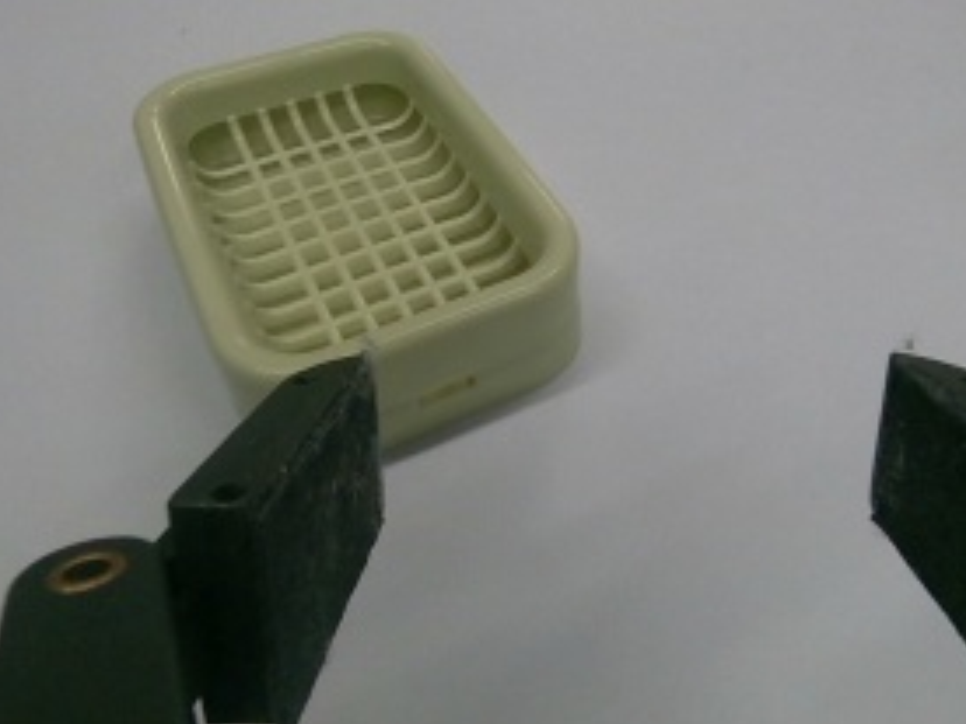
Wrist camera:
**Question:** Judging by the image, how wide do you think the green soap dish is in inches?
**Answer:** 3

